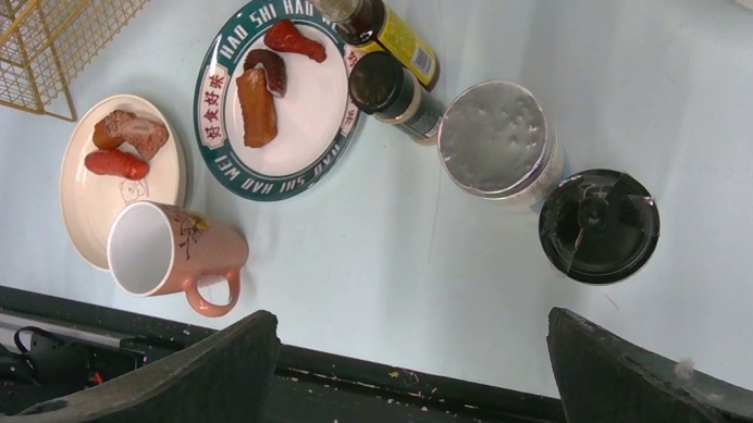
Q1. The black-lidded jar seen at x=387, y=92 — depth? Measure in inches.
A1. 11.9in.

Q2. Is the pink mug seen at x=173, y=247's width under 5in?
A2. Yes.

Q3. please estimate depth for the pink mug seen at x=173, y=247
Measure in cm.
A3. 37.9cm.

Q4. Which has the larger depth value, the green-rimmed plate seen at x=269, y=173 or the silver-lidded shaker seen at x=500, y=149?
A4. The green-rimmed plate.

